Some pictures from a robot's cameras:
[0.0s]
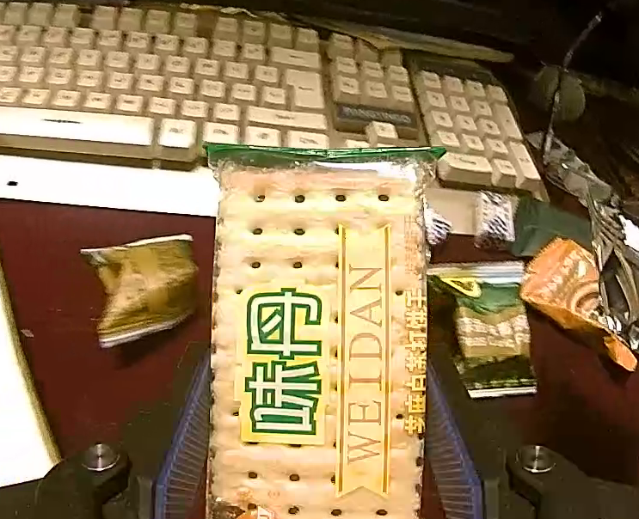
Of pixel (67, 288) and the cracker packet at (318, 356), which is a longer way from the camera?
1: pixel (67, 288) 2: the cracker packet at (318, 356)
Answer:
1
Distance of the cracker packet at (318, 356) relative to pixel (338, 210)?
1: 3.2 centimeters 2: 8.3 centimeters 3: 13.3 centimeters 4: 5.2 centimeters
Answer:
1
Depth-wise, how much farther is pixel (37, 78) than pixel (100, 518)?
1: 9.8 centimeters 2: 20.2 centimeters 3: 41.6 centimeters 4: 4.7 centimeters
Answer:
2
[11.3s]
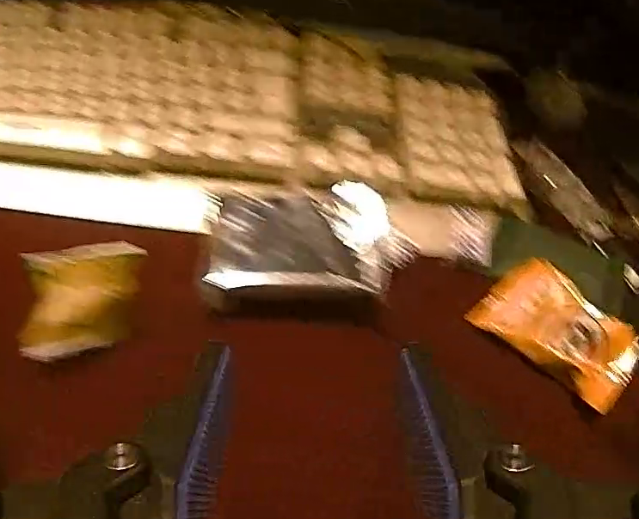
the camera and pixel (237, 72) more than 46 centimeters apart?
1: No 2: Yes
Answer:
1
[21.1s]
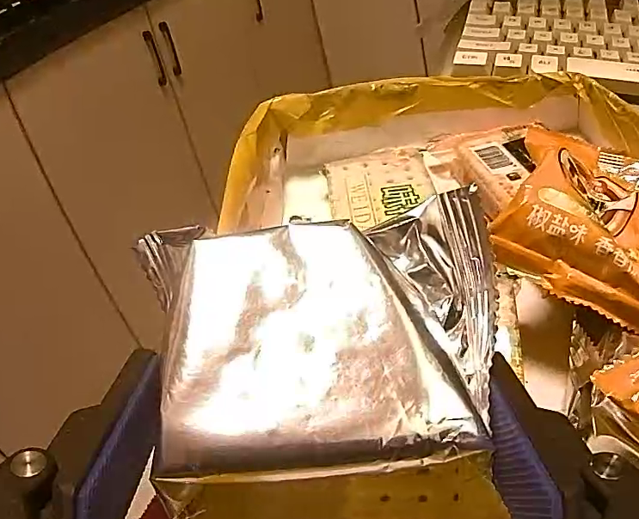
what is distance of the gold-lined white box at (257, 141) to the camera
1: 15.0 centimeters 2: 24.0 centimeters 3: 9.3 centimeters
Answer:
2
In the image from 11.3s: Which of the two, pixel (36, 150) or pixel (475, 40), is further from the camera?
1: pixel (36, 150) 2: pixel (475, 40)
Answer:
2
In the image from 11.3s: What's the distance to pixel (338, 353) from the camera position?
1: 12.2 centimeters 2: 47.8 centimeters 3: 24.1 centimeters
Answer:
3
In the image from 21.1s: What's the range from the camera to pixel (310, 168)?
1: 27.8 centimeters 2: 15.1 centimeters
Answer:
1
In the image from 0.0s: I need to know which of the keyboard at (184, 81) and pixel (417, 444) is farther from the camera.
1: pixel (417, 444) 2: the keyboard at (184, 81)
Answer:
2
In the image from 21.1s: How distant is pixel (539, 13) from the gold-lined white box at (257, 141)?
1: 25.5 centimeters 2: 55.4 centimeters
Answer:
1
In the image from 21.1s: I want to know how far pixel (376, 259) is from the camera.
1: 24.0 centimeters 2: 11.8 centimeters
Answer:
2
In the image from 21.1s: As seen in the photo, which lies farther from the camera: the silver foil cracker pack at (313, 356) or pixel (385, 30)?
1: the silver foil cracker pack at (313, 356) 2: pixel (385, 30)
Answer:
2
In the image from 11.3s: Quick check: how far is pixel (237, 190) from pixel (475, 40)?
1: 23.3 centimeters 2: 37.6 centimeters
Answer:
1
